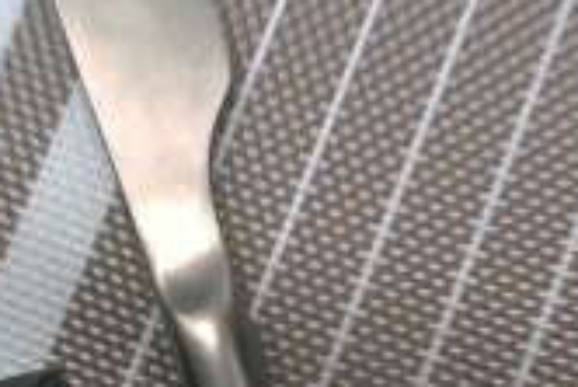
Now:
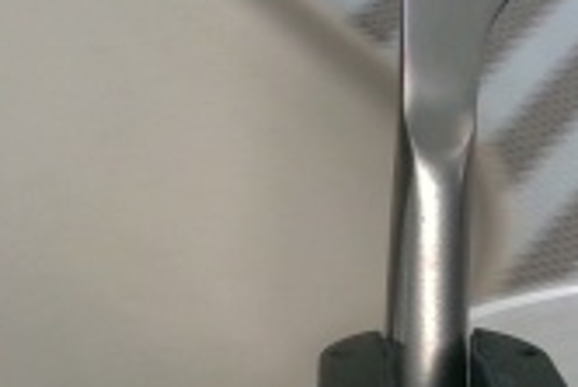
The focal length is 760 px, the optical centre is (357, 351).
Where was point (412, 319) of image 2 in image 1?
moved
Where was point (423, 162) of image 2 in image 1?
moved
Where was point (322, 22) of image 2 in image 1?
out of view
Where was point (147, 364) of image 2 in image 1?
out of view
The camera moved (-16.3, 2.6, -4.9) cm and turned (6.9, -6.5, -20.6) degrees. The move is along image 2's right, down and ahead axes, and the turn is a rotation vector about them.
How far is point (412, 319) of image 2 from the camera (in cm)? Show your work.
Same point in image 1: it moved, so can't triangulate
Depth by eye ≈ 10.2 cm
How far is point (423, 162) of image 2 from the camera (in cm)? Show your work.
Same point in image 1: it moved, so can't triangulate
Depth by eye ≈ 10.5 cm
